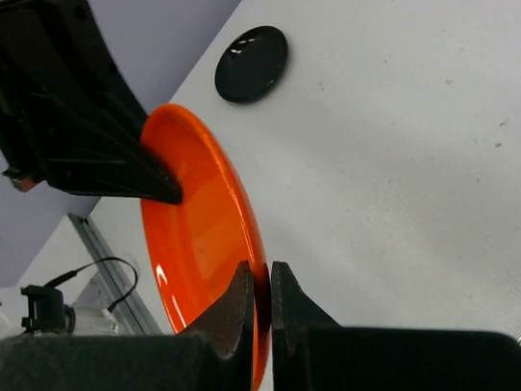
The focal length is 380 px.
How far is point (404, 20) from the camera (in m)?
0.536
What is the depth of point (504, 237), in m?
0.394
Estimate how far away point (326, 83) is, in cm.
57.5
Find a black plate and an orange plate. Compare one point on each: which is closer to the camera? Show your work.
Black plate: at (252, 66), depth ≈ 65.8 cm
Orange plate: at (199, 237), depth ≈ 22.1 cm
Compare the depths: 22.1 < 65.8
Closer: orange plate
